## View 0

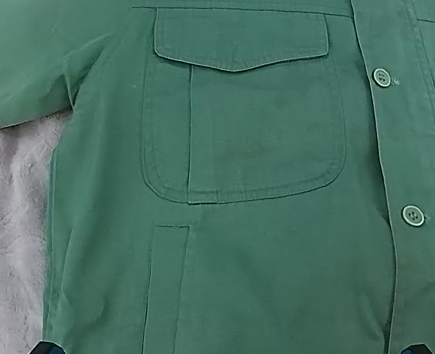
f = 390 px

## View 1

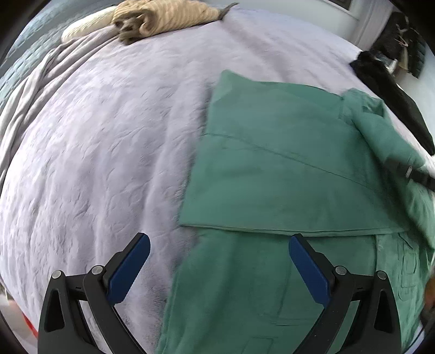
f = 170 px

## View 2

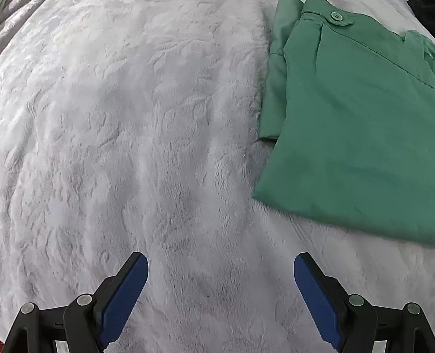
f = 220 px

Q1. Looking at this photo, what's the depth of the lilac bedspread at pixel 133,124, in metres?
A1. The lilac bedspread at pixel 133,124 sits about 0.223 metres away.

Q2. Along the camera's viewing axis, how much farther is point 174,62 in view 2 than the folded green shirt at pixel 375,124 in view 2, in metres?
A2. Point 174,62 in view 2 is farther by 0.048 metres.

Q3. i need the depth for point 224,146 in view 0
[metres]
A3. Point 224,146 in view 0 sits about 0.190 metres away.

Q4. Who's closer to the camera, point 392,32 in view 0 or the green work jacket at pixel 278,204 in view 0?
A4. Pretty sure it's the green work jacket at pixel 278,204 in view 0.

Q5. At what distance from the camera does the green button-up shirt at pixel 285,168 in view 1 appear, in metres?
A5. Maybe 0.161 metres.

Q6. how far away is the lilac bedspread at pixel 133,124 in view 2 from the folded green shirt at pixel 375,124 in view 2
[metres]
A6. Just about 0.265 metres.

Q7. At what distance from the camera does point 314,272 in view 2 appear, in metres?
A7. That's 0.085 metres.

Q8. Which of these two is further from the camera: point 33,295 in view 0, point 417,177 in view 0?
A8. The more distant is point 33,295 in view 0.

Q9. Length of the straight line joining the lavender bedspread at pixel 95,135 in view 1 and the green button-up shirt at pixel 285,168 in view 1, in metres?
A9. Somewhere around 0.251 metres.

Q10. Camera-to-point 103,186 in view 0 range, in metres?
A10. 0.185 metres or so.

